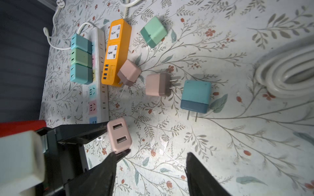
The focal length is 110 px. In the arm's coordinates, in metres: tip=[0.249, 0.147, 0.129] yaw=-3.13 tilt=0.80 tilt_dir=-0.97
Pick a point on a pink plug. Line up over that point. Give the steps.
Pink plug: pixel (118, 137)
Where the gripper would land: (185, 137)
Offset right in the picture ≈ -0.065 m
Offset up in the picture ≈ 0.008 m
Picture right, in the arm's axes = (cos(yaw), sin(yaw)) = (cos(-3.13), sin(-3.13)) = (-1.000, -0.012)
Picture up, in the arm's axes = (-sin(yaw), cos(yaw)) = (0.012, -1.000)
Move = offset right × picture right + offset up × picture up = -0.065 × (-1.000, -0.012) + 0.008 × (0.012, -1.000) = (0.065, -0.007) m
Goal = tip + move = (0.249, 0.147) + (0.065, -0.007) = (0.314, 0.140) m
Length of the move = √(0.065² + (-0.007)²) = 0.065 m
Already lined up (within 0.02 m)? 0.065 ≥ 0.02, so no
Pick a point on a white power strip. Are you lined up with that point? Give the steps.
White power strip: pixel (102, 56)
Where the gripper would land: (185, 137)
Offset right in the picture ≈ -0.230 m
Offset up in the picture ≈ 0.198 m
Picture right, in the arm's axes = (cos(yaw), sin(yaw)) = (cos(-3.13), sin(-3.13)) = (-1.000, -0.012)
Picture up, in the arm's axes = (-sin(yaw), cos(yaw)) = (0.012, -1.000)
Move = offset right × picture right + offset up × picture up = -0.230 × (-1.000, -0.012) + 0.198 × (0.012, -1.000) = (0.232, -0.195) m
Goal = tip + move = (0.249, 0.147) + (0.232, -0.195) = (0.481, -0.048) m
Length of the move = √(0.232² + (-0.195)²) = 0.303 m
Lined up (within 0.02 m)? 0.303 ≥ 0.02, so no
